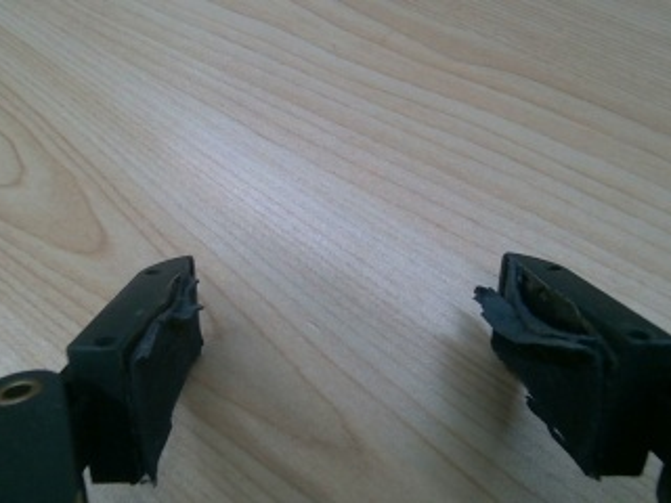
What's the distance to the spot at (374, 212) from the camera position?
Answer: Around 12.6 cm
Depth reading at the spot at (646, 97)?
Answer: Around 15.4 cm
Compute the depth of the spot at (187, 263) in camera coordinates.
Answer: Around 8.8 cm
